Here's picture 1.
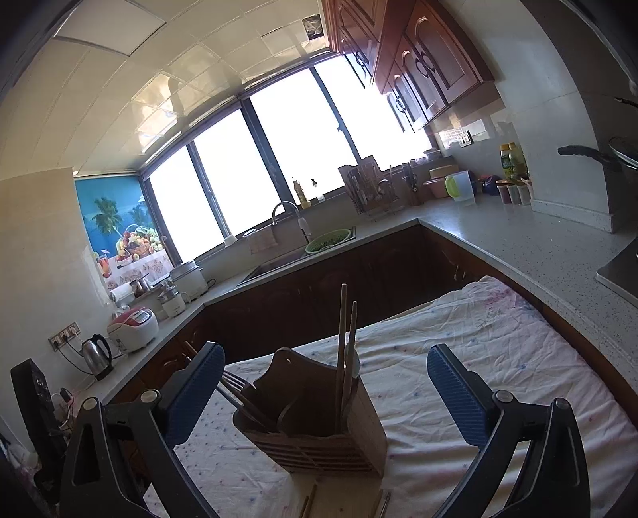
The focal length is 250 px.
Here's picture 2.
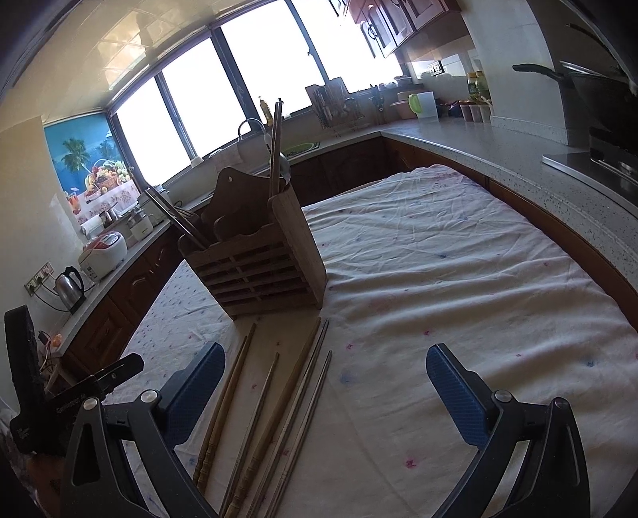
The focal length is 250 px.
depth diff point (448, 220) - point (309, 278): 0.059 meters
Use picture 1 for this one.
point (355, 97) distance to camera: 1.620 meters
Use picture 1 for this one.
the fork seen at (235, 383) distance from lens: 0.281 meters
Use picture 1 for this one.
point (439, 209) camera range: 1.154 meters
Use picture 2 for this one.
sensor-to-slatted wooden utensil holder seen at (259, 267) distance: 0.264 meters
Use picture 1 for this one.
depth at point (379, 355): 0.452 meters
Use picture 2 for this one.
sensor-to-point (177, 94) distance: 1.446 meters
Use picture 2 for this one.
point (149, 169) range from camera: 1.807 meters
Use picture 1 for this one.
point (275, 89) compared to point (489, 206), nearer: Point (489, 206)
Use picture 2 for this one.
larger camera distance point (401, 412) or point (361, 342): Point (361, 342)
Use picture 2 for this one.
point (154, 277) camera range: 1.169 meters
